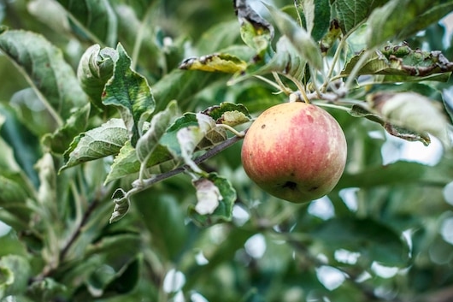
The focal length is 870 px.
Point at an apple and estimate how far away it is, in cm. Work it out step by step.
Position in the image: (295, 151)
Edge pixels: (243, 144), (345, 159)
Apparent span = √((345 − 243)² + (159 − 144)²) = 103 px
Real span ≈ 6.8 cm
Depth = focal length × real span ÷ apparent span = 870 × 6.8 ÷ 103 = 57.4 cm
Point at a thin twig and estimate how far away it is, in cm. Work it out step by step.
Position in the image: (196, 161)
Edge pixels: (145, 186), (246, 131)
Apparent span = √((246 − 145)² + (186 − 131)²) = 115 px
Real span ≈ 7.7 cm
Depth = focal length × real span ÷ apparent span = 870 × 7.7 ÷ 115 = 58.3 cm
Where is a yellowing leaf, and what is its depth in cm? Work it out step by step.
Position in the image: (214, 63)
Edge pixels: (181, 63), (246, 63)
Apparent span = 246 − 181 = 65 px
Real span ≈ 4.4 cm
Depth = focal length × real span ÷ apparent span = 870 × 4.4 ÷ 65 = 58.9 cm
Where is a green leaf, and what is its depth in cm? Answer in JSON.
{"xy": [402, 62], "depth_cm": 56.6}
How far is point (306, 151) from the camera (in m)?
0.561
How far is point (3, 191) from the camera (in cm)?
72.8
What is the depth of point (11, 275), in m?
0.678
